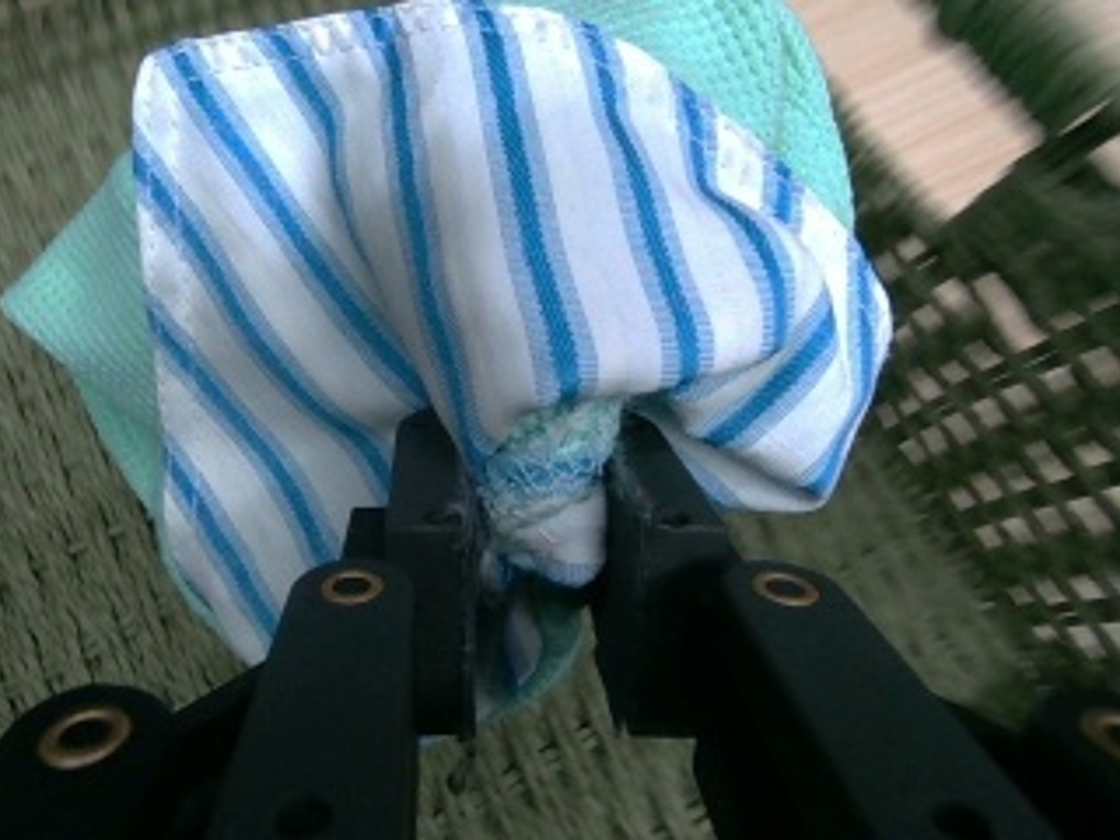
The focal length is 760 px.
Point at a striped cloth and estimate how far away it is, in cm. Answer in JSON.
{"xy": [474, 229], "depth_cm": 8.1}
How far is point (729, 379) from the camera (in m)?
0.088
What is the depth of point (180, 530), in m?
0.105
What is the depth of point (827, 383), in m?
0.091
